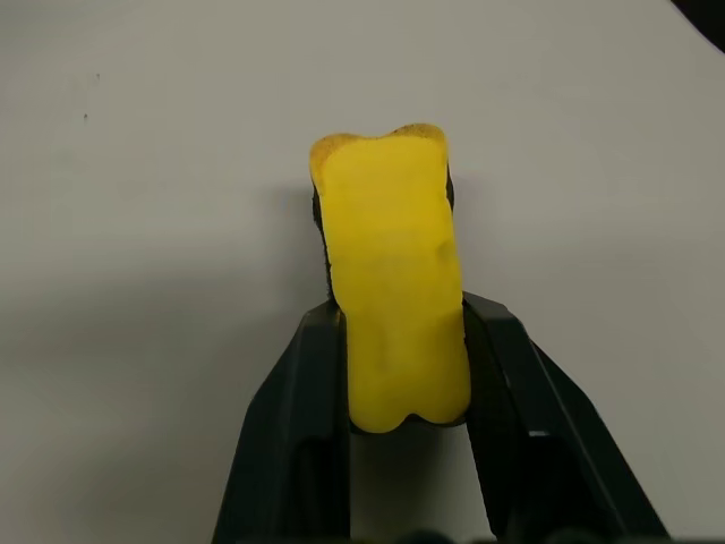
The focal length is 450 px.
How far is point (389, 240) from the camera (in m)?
0.09
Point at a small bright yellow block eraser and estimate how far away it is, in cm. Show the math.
Pixel: (381, 186)
Endpoints: (332, 286), (460, 270)
Apparent size = sqrt((460 - 332)**2 + (286 - 270)**2) = 129 px
Real size ~ 2.7 cm
Depth = focal length * real size / apparent size = 450 * 2.7 / 129 = 9.4 cm
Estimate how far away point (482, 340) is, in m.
0.08
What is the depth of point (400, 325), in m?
0.09
